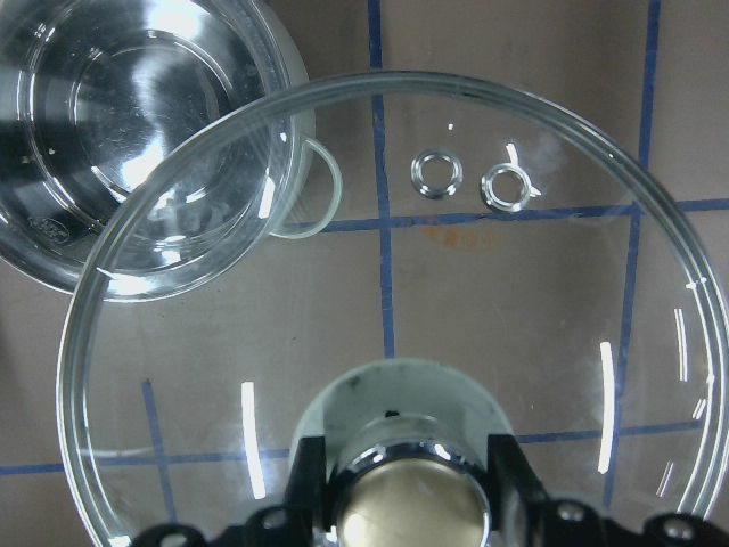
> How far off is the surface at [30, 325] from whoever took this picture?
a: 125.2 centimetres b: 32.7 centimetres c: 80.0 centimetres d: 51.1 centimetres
d
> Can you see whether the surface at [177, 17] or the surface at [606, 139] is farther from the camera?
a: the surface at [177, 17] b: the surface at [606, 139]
a
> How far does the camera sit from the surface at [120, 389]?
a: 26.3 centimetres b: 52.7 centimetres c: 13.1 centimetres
b
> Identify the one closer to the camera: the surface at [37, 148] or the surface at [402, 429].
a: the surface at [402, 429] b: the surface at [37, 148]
a
